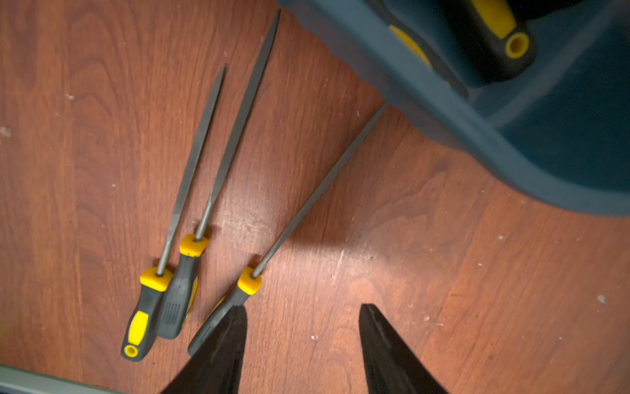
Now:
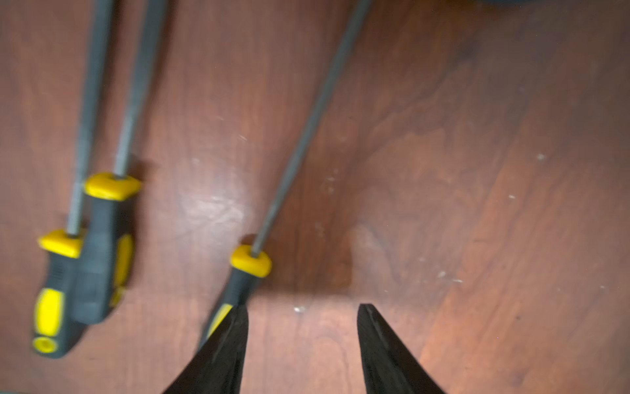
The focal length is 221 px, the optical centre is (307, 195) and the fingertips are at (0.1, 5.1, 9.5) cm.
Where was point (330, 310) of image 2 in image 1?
[338, 340]
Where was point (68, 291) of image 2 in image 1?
[152, 314]
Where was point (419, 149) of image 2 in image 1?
[408, 227]
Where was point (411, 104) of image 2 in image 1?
[402, 198]
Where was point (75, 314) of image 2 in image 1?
[158, 331]
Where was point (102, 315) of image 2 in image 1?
[176, 333]
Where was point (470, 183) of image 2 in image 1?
[447, 253]
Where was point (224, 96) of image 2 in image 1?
[272, 187]
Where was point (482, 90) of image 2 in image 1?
[454, 191]
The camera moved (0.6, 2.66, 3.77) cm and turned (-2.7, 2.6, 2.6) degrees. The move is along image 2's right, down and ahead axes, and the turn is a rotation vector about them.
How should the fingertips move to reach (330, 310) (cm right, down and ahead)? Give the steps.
Match in image 1: (338, 340)
Lens distortion: small, but non-square pixels can throw off triangulation
Depth ≈ 11.3 cm
Right of the camera ≈ 1.2 cm
Down from the camera ≈ 5.5 cm
From the fingertips = (right, down, depth) - fingertips = (1.2, 5.5, 11.3) - (0.1, 5.1, 9.5) = (1.1, 0.4, 1.8) cm
Between the fingers? maybe
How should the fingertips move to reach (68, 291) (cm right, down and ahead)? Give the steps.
Match in image 1: (152, 314)
Lens distortion: small
Without the rotation = (152, 314) rotated by (2.7, -2.6, -2.6) degrees = (146, 312)
Parallax in x = 146 - 68 = 78 px
Pixels from centre = 146 - 307 = -161 px
Depth = (focal length · move right - pixels from centre · move ahead) / parallax = (221 · 0.6 - (-161) · 3.77) / 78 = (132.6 - (-606.97)) / 78 = 739.57 / 78 = 9.5 cm
Right of the camera ≈ -10.3 cm
Down from the camera ≈ 3.9 cm
From the fingertips = (right, down, depth) - fingertips = (-10.3, 3.9, 9.5) - (0.1, 5.1, 9.5) = (-10.4, -1.2, 0.0) cm
Between the fingers? no
